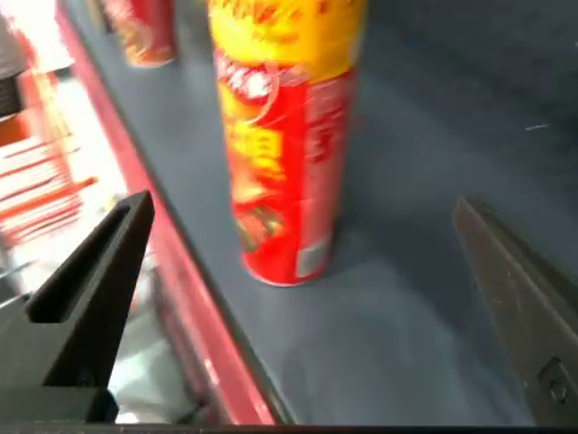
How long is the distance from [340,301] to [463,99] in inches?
10.09

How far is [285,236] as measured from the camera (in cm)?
23.9

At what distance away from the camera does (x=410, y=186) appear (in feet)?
1.170

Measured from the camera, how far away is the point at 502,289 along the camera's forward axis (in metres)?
0.098

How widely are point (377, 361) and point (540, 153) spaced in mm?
241

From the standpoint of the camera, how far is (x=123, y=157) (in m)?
0.403

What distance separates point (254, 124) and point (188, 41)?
0.392 meters

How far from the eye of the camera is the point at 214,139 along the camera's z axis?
387mm

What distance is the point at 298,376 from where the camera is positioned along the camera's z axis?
0.246 metres

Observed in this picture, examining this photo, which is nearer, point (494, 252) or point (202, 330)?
point (494, 252)

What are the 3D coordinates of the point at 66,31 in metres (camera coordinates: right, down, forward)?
(-0.340, -0.283, 0.587)

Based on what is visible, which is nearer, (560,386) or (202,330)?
(560,386)

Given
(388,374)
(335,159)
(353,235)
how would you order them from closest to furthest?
1. (335,159)
2. (388,374)
3. (353,235)

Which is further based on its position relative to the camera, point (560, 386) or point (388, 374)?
point (388, 374)

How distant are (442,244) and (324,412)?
0.528 ft

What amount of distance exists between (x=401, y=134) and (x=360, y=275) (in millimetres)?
179

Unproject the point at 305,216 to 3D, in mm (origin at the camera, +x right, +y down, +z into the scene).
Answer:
(9, 0, 228)

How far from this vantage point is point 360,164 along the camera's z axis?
374 mm

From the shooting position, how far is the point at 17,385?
0.062m

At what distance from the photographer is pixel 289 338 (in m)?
0.262

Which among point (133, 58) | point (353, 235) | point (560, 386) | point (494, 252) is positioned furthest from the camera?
point (133, 58)

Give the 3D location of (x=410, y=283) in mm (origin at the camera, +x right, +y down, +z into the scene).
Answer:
(89, 49, 292)

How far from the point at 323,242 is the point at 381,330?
7.3cm
